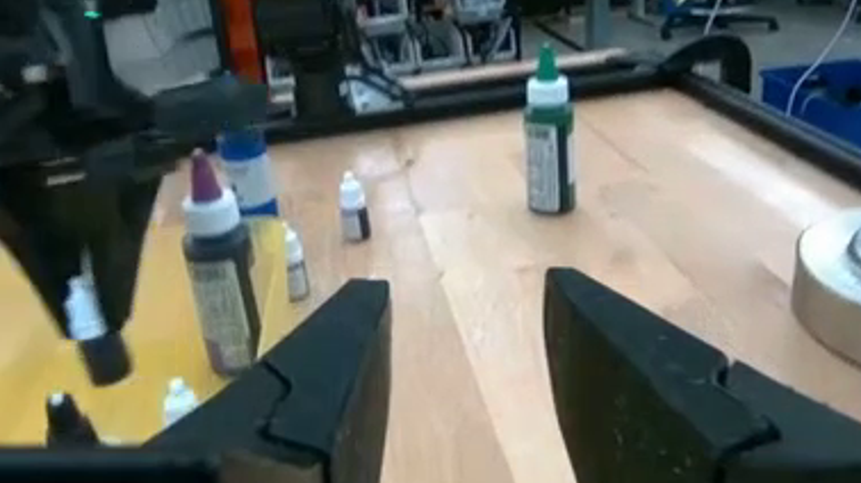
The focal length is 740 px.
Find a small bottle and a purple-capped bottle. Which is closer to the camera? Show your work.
Small bottle: at (547, 89), depth ≈ 50.4 cm
Purple-capped bottle: at (219, 242), depth ≈ 35.2 cm
Depths: 35.2 < 50.4
Closer: purple-capped bottle
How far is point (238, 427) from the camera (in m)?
0.060
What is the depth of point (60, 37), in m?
0.274
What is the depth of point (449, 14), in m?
2.393
